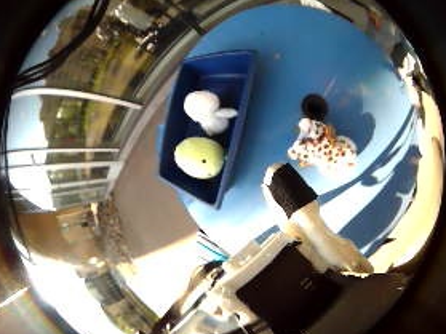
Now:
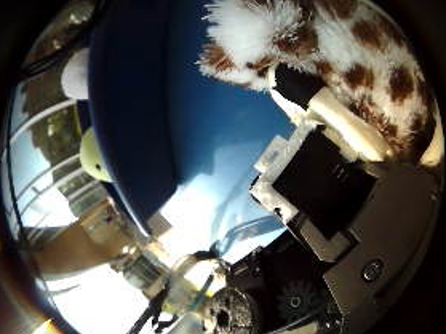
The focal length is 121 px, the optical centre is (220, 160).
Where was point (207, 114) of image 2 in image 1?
[262, 153]
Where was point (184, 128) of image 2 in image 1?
[248, 157]
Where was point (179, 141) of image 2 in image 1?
[242, 162]
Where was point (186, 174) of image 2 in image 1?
[238, 181]
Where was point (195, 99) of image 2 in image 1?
[258, 146]
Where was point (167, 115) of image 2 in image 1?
[240, 148]
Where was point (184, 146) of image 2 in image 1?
[244, 165]
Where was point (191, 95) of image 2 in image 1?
[256, 143]
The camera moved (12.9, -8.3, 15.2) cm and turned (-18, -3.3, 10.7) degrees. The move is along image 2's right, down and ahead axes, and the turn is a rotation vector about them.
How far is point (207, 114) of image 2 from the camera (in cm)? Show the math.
In image 1: (262, 153)
Lens distortion: small
Without the rotation = (262, 153) rotated by (18, 3.3, -10.7) degrees = (268, 103)
Shift in x = 268 − 207 = 61 px
Pixels from centre = 268 − 220 = 48 px
Depth = (focal length × move right − pixels from centre × move ahead) ÷ shift = (121 × 12.9 − 48 × 15.2) ÷ 61 = (1560.9 − 729.6) ÷ 61 = 831.3 ÷ 61 = 13.6 cm
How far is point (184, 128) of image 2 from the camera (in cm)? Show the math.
In image 1: (248, 157)
Lens distortion: small
Without the rotation = (248, 157) rotated by (18, 3.3, -10.7) degrees = (253, 111)
Shift in x = 253 − 184 = 69 px
Pixels from centre = 253 − 220 = 33 px
Depth = (focal length × move right − pixels from centre × move ahead) ÷ shift = (121 × 12.9 − 33 × 15.2) ÷ 69 = (1560.9 − 501.6) ÷ 69 = 1059.3 ÷ 69 = 15.4 cm
